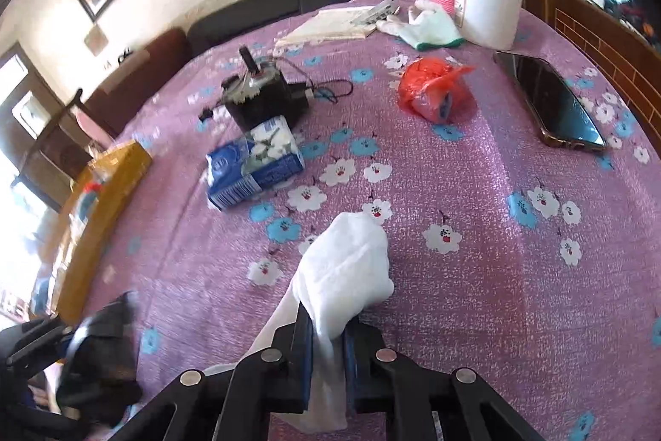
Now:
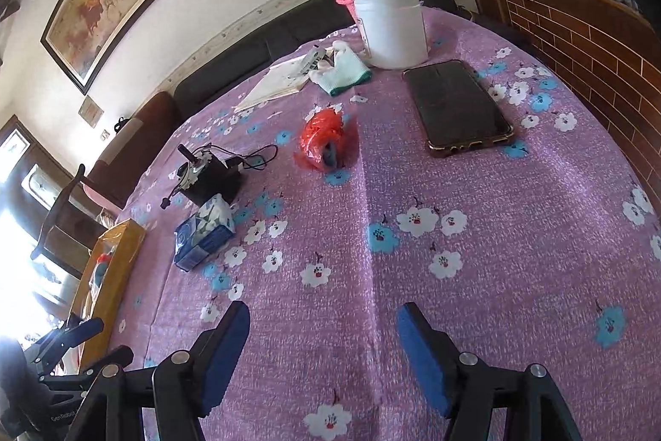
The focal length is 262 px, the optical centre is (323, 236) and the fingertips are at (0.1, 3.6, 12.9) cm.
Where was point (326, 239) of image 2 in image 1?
[450, 198]
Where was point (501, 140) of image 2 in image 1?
[597, 150]
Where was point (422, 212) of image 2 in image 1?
[546, 194]
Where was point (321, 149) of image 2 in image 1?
[441, 96]
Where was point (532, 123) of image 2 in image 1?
[617, 145]
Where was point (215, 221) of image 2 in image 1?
[284, 148]
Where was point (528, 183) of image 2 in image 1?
[617, 196]
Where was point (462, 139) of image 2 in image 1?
[570, 137]
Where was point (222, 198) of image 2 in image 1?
[286, 123]
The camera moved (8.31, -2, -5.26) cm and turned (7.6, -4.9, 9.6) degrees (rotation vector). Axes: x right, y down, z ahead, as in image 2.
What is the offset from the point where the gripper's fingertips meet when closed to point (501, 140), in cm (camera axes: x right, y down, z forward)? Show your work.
Same point in image 1: (597, 150)
Lens distortion: too large to triangulate
Depth ≈ 16.2 cm
Right of the camera ≈ 14.2 cm
Down from the camera ≈ -7.6 cm
Offset = (right, down, depth) − fingertips = (14.2, -7.6, 16.2) − (0.1, 3.6, 12.9) = (14.1, -11.2, 3.3) cm
If I closed now, would that point be between the fingertips? no
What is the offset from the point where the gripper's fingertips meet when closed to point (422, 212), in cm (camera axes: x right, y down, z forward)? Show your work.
Same point in image 1: (546, 194)
Lens distortion: too large to triangulate
Depth ≈ 16.6 cm
Right of the camera ≈ 6.7 cm
Down from the camera ≈ -1.6 cm
Offset = (right, down, depth) − fingertips = (6.7, -1.6, 16.6) − (0.1, 3.6, 12.9) = (6.6, -5.2, 3.7) cm
If I closed now, would that point be between the fingertips? no
